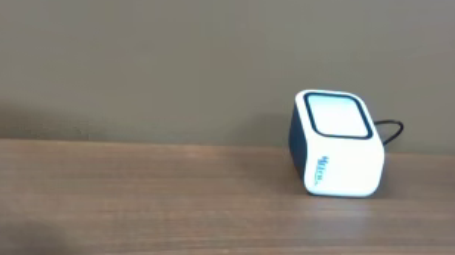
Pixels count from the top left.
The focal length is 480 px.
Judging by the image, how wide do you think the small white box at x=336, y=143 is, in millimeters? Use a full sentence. The small white box at x=336, y=143 has a width of 107 millimeters.
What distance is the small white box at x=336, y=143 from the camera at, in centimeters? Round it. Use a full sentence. In this image, the depth of the small white box at x=336, y=143 is roughly 52 centimeters.
